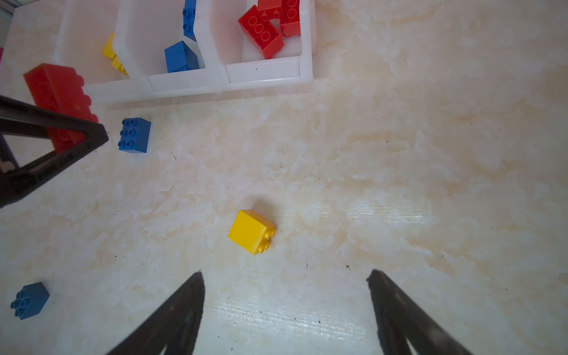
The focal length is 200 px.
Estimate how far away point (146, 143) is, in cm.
31.5
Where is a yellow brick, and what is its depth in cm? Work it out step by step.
Location: (253, 231)
Edge pixels: (235, 221), (269, 243)
Apparent size = sqrt((269 - 235)**2 + (243 - 221)**2) = 40 px
Actual size ~ 4.6 cm
Depth = focal length * actual size / apparent size = 200 * 4.6 / 40 = 23.0 cm
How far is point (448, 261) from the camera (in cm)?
19.9
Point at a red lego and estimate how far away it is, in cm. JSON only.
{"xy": [259, 30], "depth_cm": 27.2}
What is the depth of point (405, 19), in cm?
24.8
